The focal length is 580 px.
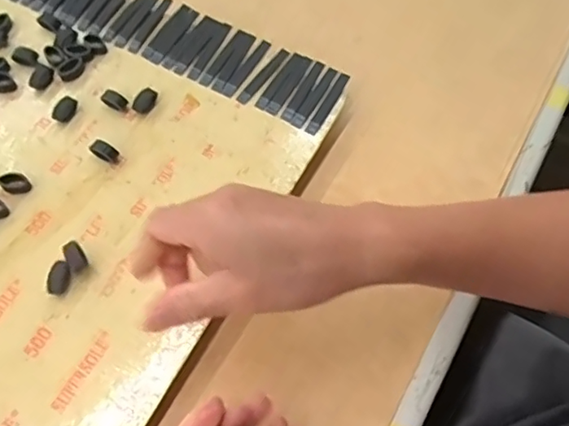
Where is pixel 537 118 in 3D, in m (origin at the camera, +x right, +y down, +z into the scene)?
(0.205, -0.077, 0.476)

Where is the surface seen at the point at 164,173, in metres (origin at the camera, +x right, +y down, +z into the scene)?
(-0.088, -0.029, 0.428)

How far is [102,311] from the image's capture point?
1.246 ft

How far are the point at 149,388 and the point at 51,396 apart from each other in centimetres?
5.9

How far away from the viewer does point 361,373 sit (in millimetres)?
382

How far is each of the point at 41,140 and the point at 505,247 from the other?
33.7 centimetres

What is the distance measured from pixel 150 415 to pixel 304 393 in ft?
0.32

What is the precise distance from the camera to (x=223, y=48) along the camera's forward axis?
477 millimetres

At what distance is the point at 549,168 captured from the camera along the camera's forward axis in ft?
3.73

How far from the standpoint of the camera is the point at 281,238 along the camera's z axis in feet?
0.95

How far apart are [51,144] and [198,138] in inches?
4.39

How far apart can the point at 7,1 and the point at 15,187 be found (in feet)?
0.64

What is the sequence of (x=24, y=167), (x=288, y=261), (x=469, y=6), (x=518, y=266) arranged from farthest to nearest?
(x=469, y=6)
(x=24, y=167)
(x=518, y=266)
(x=288, y=261)

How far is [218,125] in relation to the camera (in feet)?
1.47

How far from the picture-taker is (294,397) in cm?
37.5

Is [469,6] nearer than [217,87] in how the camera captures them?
No

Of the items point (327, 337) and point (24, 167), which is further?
point (24, 167)

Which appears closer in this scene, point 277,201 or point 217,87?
point 277,201

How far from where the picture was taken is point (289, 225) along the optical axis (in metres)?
0.29

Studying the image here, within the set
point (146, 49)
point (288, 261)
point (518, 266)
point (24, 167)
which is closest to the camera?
point (288, 261)

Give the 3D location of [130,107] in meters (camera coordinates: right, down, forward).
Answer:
(-0.119, -0.081, 0.447)

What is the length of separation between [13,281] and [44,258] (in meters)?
0.03

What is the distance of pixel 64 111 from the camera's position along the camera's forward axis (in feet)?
1.47
